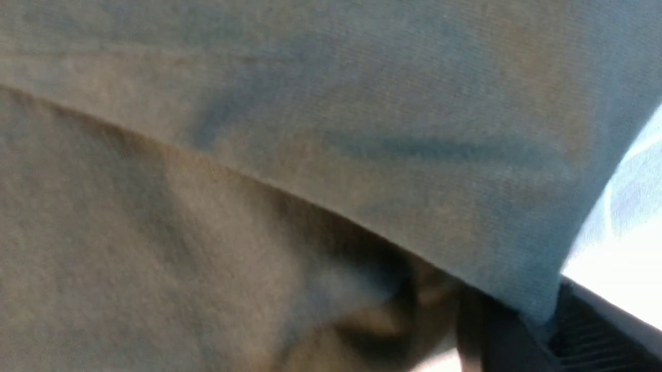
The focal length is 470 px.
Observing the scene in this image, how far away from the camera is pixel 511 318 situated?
3.69 inches

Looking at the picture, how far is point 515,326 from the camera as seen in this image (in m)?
0.091

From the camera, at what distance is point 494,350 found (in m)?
0.086

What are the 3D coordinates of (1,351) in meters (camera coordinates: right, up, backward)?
(-0.061, -0.030, -0.086)

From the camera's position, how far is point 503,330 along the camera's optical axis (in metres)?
0.090

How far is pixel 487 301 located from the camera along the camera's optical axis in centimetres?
9.9

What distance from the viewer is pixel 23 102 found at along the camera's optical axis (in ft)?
0.274

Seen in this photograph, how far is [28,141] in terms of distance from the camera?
0.276 ft

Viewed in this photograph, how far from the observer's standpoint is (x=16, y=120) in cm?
8.3

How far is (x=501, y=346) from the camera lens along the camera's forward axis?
8.6 cm
